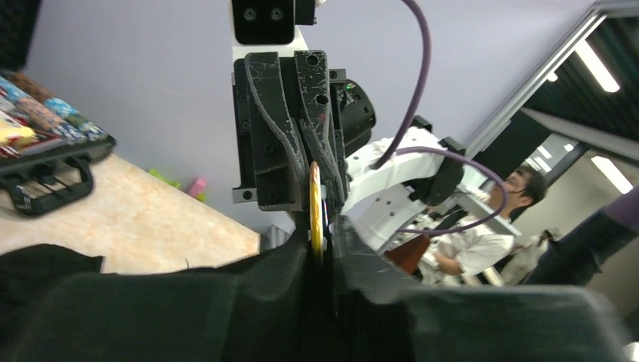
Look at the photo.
Q: How far is the black garment @ [36, 265] from where the picture was taken in centimeters? Format: JSON
A: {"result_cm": 39.0}
Q: how far sideways is the black garment @ [36, 265] from the tool tip
(in centimeters) Format: JSON Count right as positive.
A: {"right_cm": -35.0}
